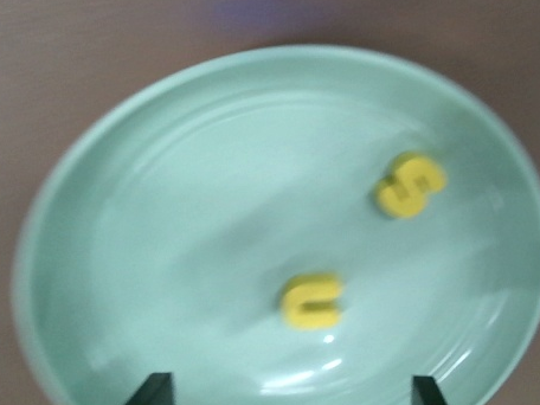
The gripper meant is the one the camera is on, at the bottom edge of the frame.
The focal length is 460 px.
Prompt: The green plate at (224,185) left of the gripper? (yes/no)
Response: Yes

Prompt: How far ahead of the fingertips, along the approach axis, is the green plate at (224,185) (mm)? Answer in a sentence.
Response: The approach depth from the fingertips to the green plate at (224,185) is about 12 millimetres.

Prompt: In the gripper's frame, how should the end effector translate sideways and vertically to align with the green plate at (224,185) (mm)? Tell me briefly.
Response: Go 26 millimetres left and 73 millimetres up.

